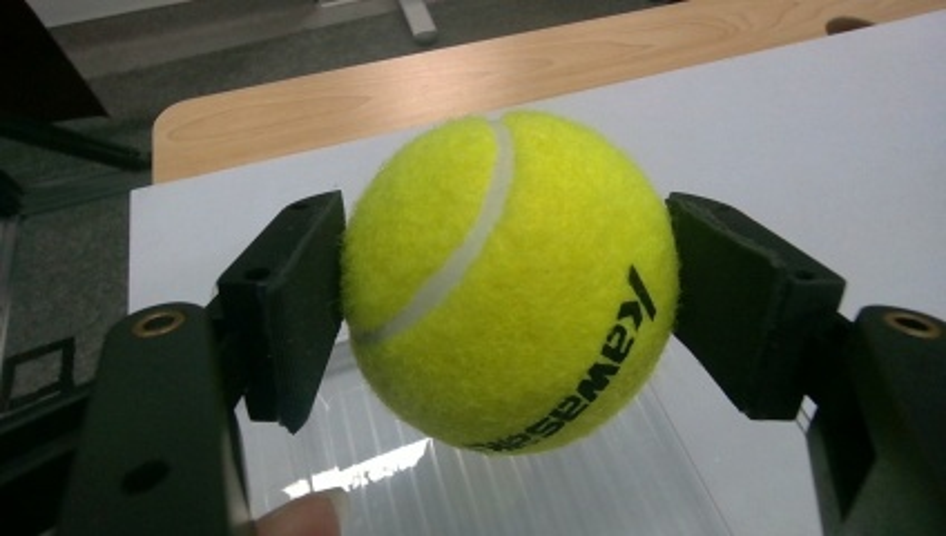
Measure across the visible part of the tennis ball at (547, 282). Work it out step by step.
True size ~ 6.6 cm
Endpoints: (342, 282), (677, 282)
Size in pixels = 677 - 342 = 335 px
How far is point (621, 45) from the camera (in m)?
0.39
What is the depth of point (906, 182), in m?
0.29
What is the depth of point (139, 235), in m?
0.26
